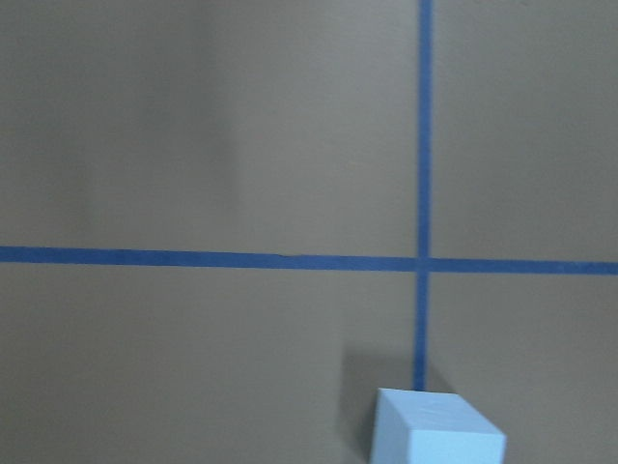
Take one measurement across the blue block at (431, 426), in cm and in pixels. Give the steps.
Actual size ≈ 7.5 cm
Endpoints: (376, 426), (493, 426)
Size in pixels = 493 - 376 = 117 px
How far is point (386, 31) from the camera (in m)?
0.303
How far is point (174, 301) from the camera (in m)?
0.297
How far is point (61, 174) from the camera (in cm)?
28.1
